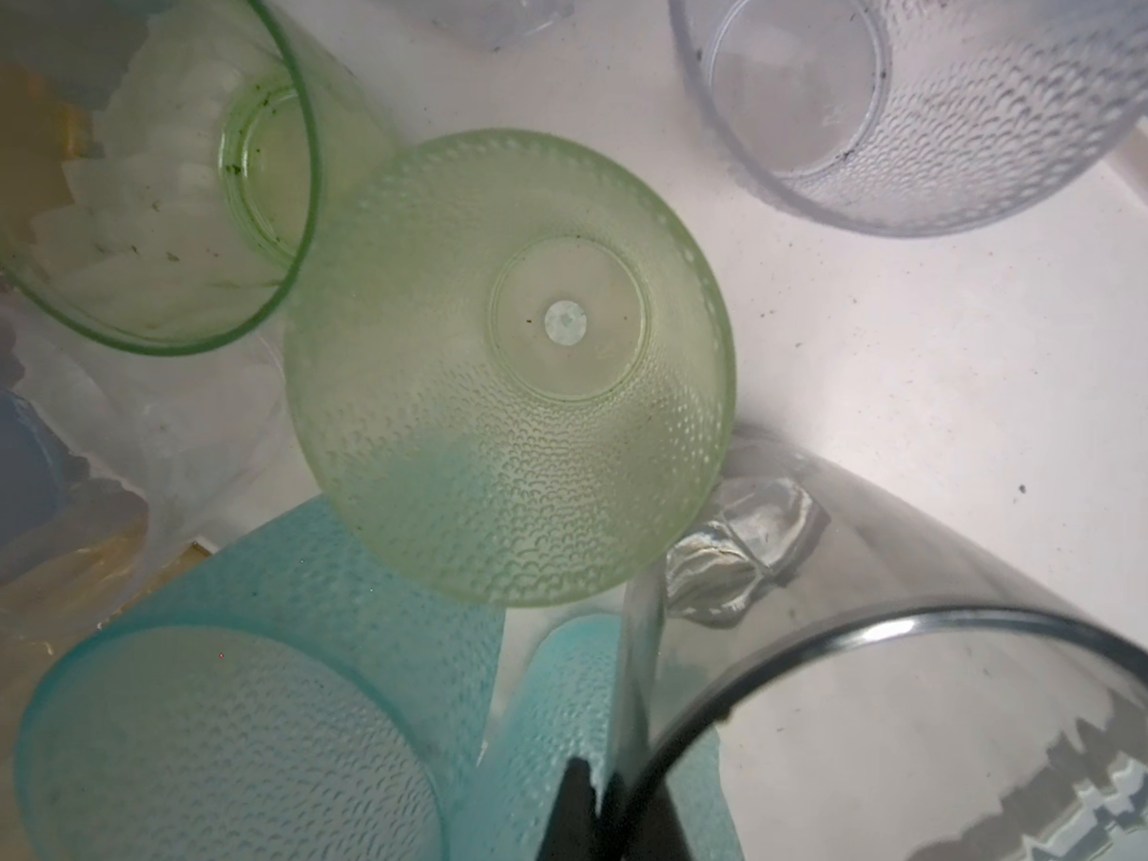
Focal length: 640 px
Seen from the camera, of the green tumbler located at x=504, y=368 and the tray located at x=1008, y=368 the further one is the tray.
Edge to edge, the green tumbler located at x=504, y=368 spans 76 mm.
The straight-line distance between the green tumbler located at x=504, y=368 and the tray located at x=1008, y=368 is 170 mm.
